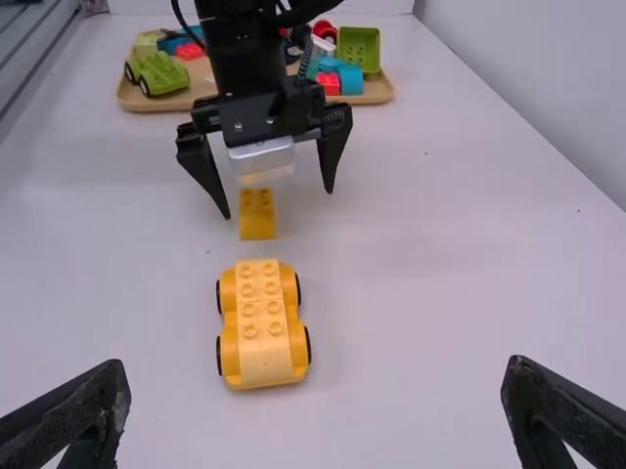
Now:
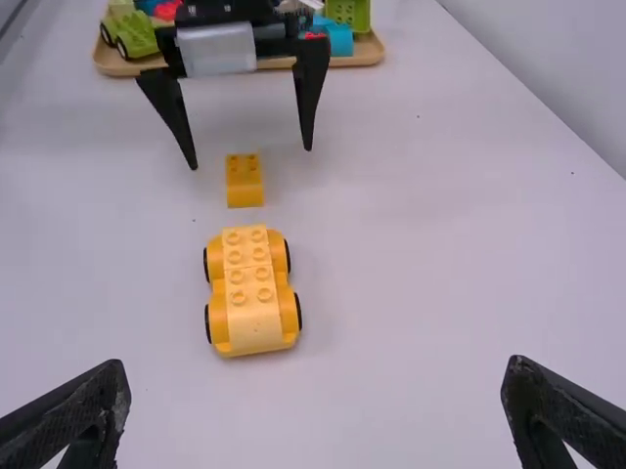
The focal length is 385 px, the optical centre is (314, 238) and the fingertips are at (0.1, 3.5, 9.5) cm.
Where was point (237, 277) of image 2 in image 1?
[249, 310]
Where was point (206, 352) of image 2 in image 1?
[216, 384]
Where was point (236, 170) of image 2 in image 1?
[249, 204]
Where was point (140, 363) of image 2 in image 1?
[150, 393]
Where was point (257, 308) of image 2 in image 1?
[268, 341]
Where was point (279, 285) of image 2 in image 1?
[289, 319]
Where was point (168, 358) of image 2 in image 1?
[178, 388]
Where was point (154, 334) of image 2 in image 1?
[165, 365]
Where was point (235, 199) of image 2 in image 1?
[247, 232]
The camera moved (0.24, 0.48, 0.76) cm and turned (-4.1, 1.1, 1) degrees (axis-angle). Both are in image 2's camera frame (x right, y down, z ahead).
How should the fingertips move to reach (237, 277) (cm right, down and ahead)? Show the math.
Same point in image 1: (249, 310)
Lens distortion: small
Without the rotation = (249, 310) rotated by (4.1, -1.1, -1) degrees = (243, 283)
Shift in x = 243 - 237 = 6 px, too small to triangulate
Depth ≈ 24.5 cm
Right of the camera = (x - centre x) × depth / focal length = (237 - 314) × 24.5 / 385 = -4.9 cm
Down from the camera = (y - centre y) × depth / focal length = (277 - 238) × 24.5 / 385 = 2.5 cm
Offset = (right, down, depth) - fingertips = (-4.9, 2.5, 24.5) - (0.1, 3.5, 9.5) = (-5.0, -1.0, 15.0) cm
Between the fingers? no
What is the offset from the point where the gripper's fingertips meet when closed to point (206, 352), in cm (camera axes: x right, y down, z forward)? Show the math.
Same point in image 1: (216, 384)
Lens distortion: small
Without the rotation = (216, 384) rotated by (4.1, -1.1, -1) degrees = (213, 356)
Shift in x = 213 - 206 = 7 px, too small to triangulate
Depth ≈ 25.3 cm
Right of the camera = (x - centre x) × depth / focal length = (206 - 314) × 25.3 / 385 = -7.1 cm
Down from the camera = (y - centre y) × depth / focal length = (352 - 238) × 25.3 / 385 = 7.5 cm
Offset = (right, down, depth) - fingertips = (-7.1, 7.5, 25.3) - (0.1, 3.5, 9.5) = (-7.2, 4.0, 15.8) cm
Between the fingers? no
